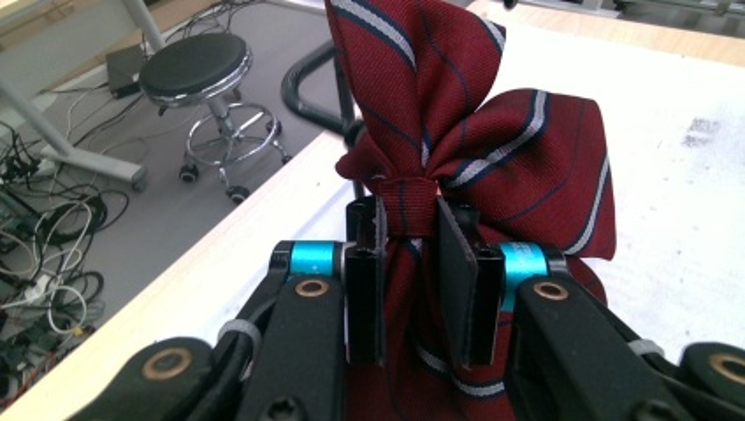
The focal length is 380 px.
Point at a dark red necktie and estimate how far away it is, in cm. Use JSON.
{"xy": [508, 153], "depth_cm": 9.8}
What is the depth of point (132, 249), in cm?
121.0
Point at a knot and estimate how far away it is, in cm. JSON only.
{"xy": [406, 193], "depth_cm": 9.4}
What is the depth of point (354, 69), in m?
0.086
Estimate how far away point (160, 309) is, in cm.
33.0
